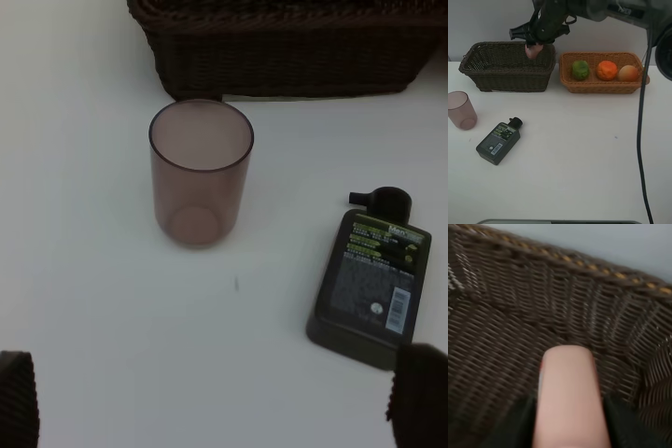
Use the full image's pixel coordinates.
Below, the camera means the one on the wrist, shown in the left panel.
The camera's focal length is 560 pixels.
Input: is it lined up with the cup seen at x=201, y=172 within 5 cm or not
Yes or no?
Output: yes
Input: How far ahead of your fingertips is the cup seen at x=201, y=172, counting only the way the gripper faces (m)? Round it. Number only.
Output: 0.24
